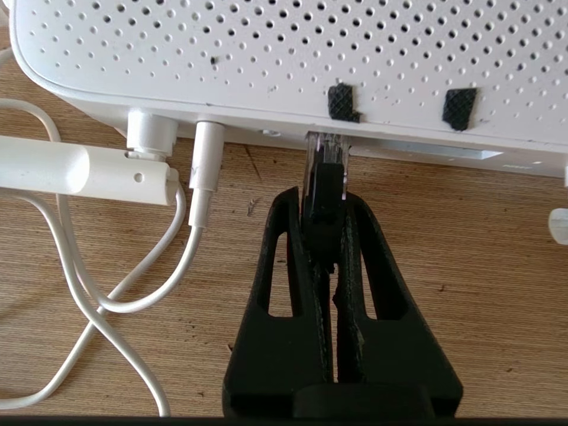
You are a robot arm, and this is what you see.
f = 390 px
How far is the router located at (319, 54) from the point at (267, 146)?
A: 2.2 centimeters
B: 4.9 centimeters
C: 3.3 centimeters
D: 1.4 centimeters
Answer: B
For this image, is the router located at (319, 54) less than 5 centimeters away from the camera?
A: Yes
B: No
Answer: B
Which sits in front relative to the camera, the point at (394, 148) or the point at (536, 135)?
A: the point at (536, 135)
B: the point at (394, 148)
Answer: A
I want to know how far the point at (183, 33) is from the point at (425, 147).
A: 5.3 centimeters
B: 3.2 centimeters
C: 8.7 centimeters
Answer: C
